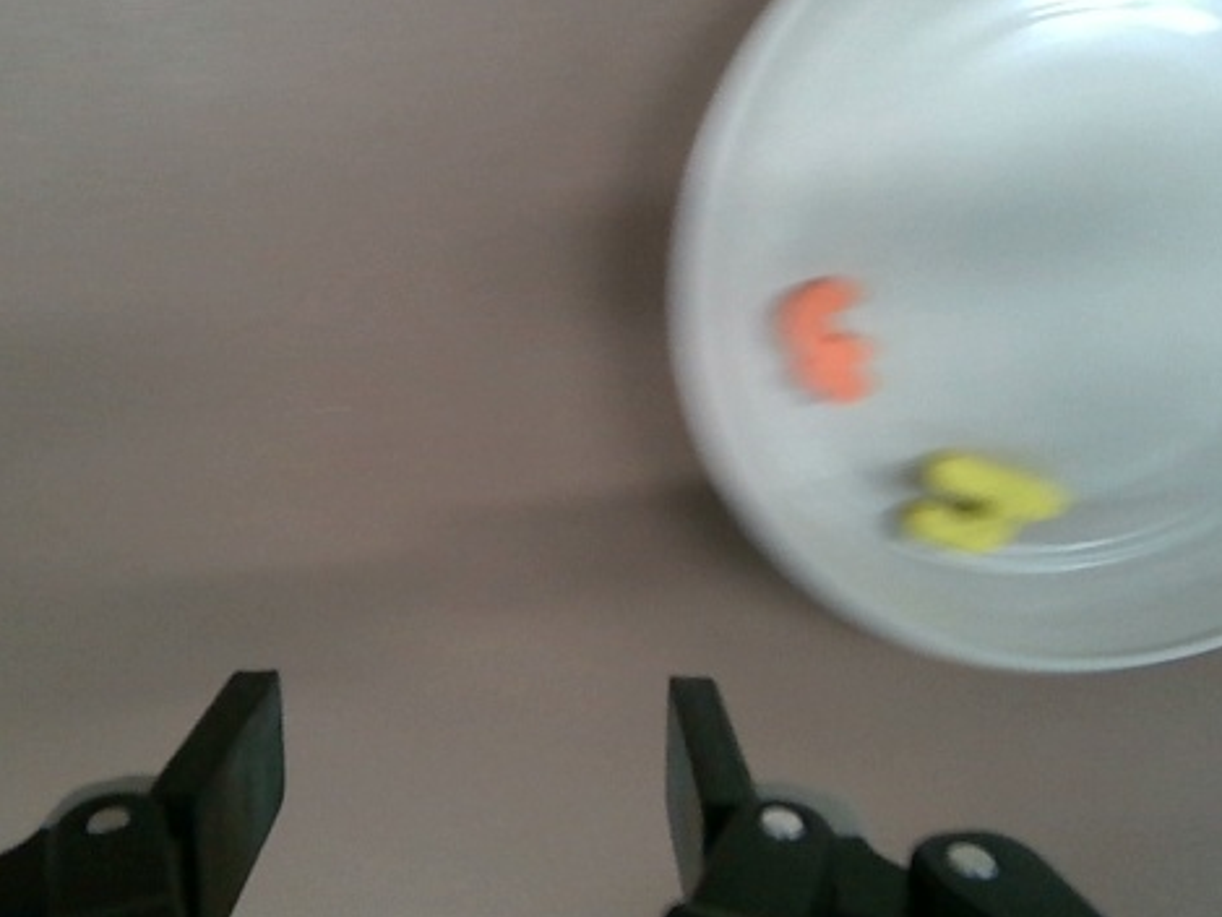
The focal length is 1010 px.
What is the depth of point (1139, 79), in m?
0.23
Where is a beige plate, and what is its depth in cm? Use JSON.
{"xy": [1113, 149], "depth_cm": 23.7}
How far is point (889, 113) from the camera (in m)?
0.23
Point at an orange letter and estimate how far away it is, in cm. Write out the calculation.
Pixel: (827, 337)
Opposite edges: (810, 279), (835, 401)
Size in pixels = √((835 − 810)² + (401 − 279)²) = 125 px
Actual size ≈ 3.1 cm
Depth = focal length × actual size / size in pixels = 1010 × 3.1 / 125 = 25.0 cm
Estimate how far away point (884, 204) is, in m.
0.24
